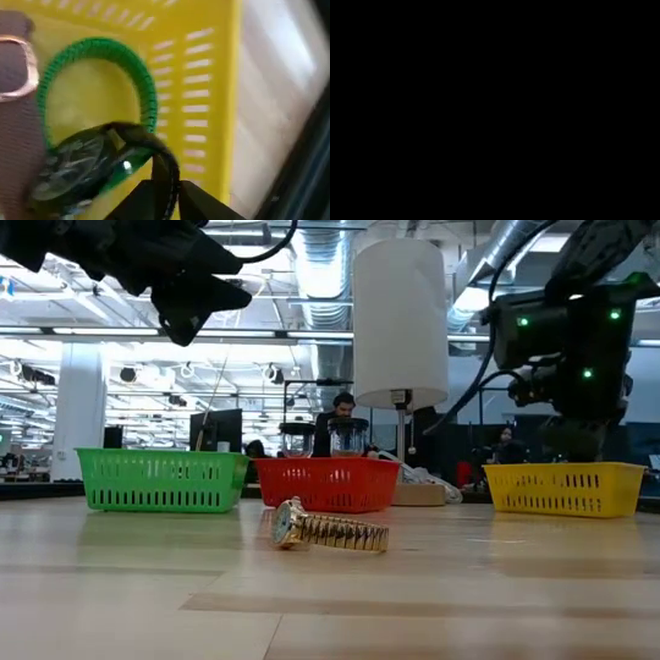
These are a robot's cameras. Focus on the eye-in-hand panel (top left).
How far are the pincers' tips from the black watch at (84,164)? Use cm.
4 centimetres
